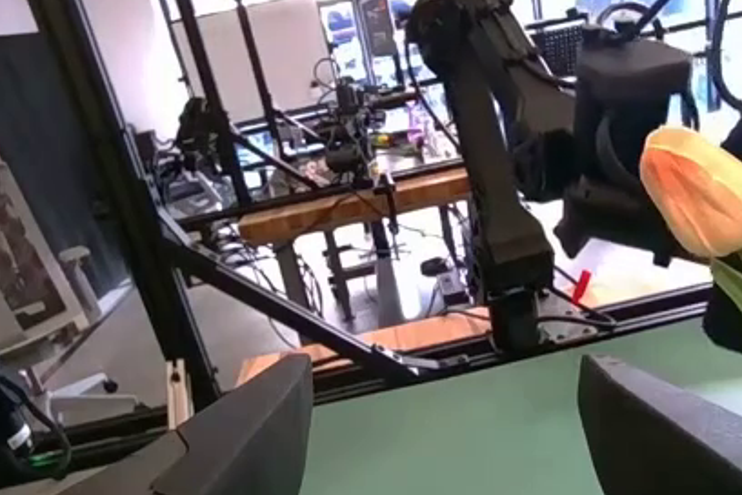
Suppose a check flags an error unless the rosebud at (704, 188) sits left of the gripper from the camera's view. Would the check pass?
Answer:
no
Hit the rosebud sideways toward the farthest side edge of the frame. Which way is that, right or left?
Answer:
left
